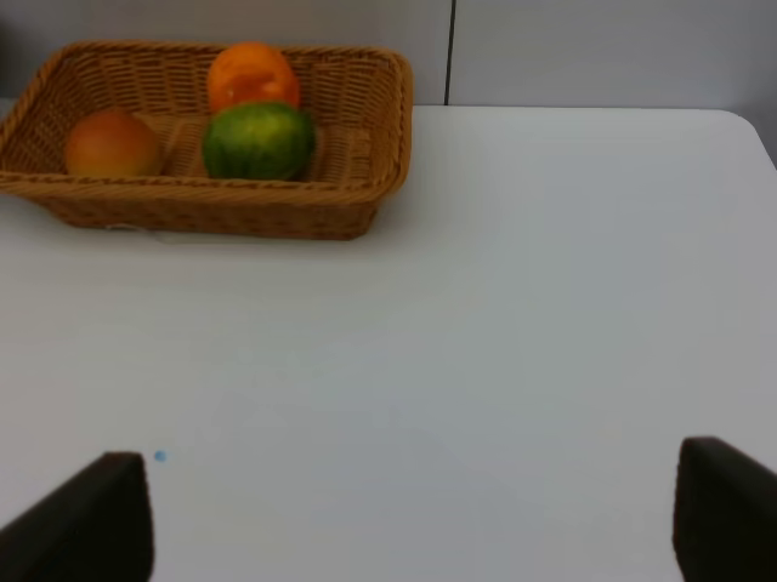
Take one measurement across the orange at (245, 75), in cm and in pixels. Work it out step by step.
Actual size ≈ 6.5 cm
Edges: (208, 78), (293, 73)
Size in the image = √((293 - 208)² + (78 - 73)²) = 85 px
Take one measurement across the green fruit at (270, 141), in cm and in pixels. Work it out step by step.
Actual size ≈ 8.0 cm
Edges: (204, 141), (315, 141)
Size in the image = 315 - 204 = 111 px
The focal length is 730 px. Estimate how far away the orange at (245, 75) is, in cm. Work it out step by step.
Distance from the camera = focal length × actual size / size in the image = 730 × 6.5 / 85 = 55.8 cm
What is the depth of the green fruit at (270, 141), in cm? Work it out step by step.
Distance from the camera = focal length × actual size / size in the image = 730 × 8.0 / 111 = 52.6 cm
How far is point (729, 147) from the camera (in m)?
0.606
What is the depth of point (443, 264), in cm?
52.2
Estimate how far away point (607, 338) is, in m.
0.476
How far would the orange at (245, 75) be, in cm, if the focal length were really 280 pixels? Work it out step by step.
Distance from the camera = focal length × actual size / size in the image = 280 × 6.5 / 85 = 21.4 cm
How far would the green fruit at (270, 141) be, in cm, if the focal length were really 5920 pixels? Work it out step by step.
Distance from the camera = focal length × actual size / size in the image = 5920 × 8.0 / 111 = 426.7 cm
